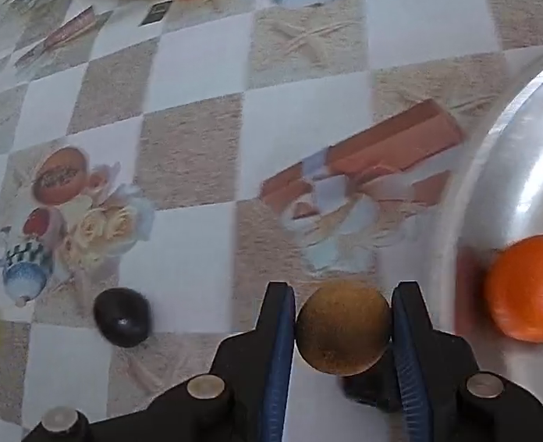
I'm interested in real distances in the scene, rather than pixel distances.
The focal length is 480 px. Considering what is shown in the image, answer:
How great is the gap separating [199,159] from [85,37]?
18.1 centimetres

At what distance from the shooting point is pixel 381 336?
11.2cm

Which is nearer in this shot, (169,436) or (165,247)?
(169,436)

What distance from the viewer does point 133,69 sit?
0.948 feet

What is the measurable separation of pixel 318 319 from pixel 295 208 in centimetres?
10.1

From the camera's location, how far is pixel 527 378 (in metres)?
0.146

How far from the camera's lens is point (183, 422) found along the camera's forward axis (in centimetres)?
7.1

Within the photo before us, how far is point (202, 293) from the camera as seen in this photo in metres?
0.213

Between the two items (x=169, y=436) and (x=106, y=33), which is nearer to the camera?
(x=169, y=436)

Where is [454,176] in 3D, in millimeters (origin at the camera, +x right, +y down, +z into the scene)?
(62, -15, 154)

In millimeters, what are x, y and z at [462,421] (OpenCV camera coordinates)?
(31, 35, 71)

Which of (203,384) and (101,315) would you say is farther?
(101,315)

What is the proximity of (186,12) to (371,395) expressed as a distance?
0.256 m

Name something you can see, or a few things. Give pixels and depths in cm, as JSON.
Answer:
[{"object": "small round brown fruit", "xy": [344, 329], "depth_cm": 11.2}, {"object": "dark plum", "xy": [122, 317], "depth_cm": 20.1}]

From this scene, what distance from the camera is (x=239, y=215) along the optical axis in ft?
0.721

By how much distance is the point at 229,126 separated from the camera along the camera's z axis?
9.42 inches

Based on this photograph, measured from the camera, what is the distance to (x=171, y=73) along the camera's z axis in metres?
0.272

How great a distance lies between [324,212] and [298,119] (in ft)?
0.165
